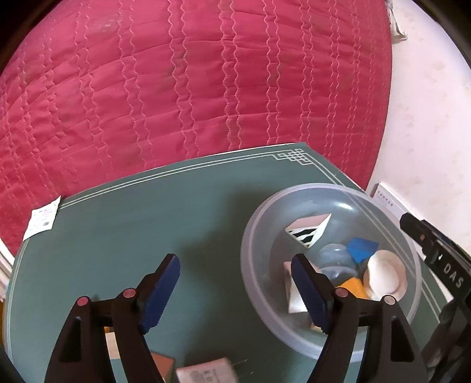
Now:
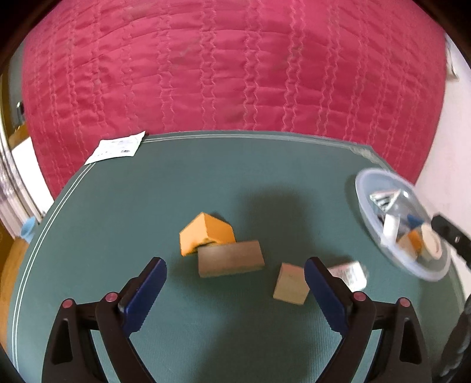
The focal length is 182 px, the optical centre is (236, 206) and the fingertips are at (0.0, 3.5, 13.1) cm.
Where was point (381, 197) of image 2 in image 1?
[301, 230]
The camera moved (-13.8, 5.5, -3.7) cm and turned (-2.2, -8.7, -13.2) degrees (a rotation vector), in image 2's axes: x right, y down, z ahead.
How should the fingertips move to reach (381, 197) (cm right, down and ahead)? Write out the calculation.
Match in image 1: (301, 230)
Lens distortion: too large to triangulate
Estimated depth ≈ 22.5 cm
Right of the camera ≈ 23.6 cm
Down from the camera ≈ -1.4 cm
From the fingertips = (right, down, depth) - fingertips = (23.6, -1.4, 22.5) - (0.0, 3.5, 13.1) = (23.6, -4.9, 9.4) cm
Would the fingertips close on that exact spot? no
